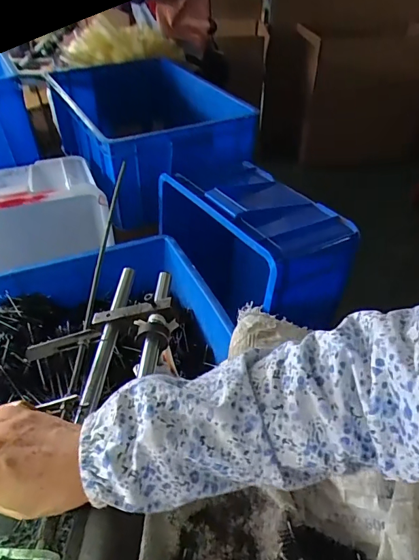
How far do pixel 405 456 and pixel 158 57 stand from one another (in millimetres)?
1293

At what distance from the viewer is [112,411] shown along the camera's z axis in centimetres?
29.4

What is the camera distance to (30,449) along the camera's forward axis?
296 millimetres

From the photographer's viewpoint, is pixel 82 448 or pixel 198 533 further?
pixel 198 533

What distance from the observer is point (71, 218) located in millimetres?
912

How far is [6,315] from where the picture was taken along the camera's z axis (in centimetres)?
78.4

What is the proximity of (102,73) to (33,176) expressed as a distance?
467mm

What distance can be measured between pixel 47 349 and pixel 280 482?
0.883 feet

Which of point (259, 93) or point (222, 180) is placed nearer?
point (222, 180)

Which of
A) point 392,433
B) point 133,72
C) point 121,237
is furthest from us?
point 133,72

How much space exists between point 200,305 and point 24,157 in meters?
0.630

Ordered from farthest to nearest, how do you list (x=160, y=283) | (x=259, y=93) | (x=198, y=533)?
(x=259, y=93) > (x=160, y=283) > (x=198, y=533)

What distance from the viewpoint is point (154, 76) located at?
1.222m

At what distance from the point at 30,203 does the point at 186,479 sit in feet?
2.437

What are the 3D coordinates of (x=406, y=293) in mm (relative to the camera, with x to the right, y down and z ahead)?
(850, 57, 1873)

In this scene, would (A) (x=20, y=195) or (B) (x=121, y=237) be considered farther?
(B) (x=121, y=237)

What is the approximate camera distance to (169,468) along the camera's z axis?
276mm

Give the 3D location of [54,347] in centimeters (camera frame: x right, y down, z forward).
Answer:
(-15.6, 6.8, 43.8)

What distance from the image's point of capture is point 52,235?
0.913 m

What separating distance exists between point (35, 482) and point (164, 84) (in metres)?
1.182

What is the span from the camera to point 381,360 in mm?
267

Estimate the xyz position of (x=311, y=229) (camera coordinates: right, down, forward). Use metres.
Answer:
(0.202, -0.099, 0.855)

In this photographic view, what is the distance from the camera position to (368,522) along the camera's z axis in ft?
1.370
